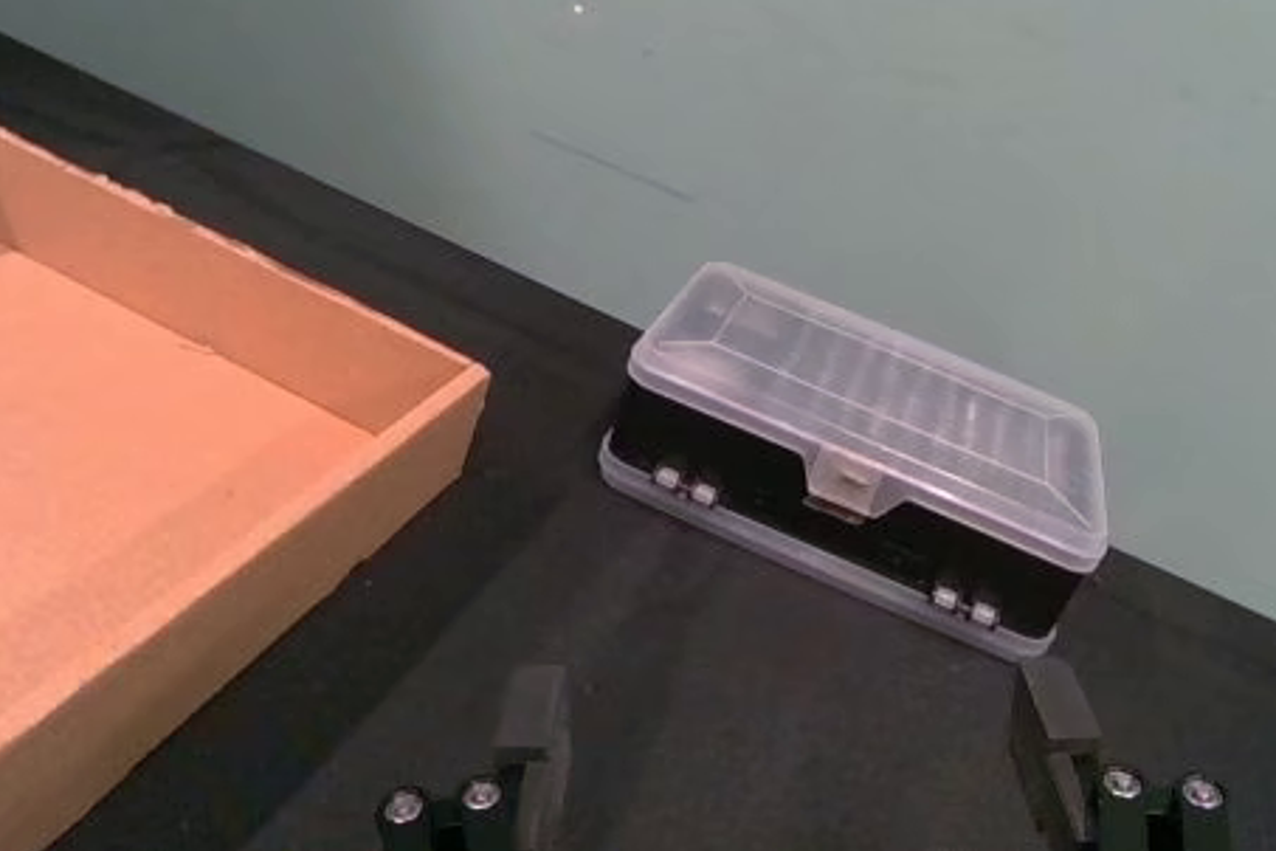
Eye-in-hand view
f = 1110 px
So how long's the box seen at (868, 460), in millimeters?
The span of the box seen at (868, 460) along its longest direction is 151 mm.

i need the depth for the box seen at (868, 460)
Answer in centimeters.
The depth of the box seen at (868, 460) is 33.3 cm.

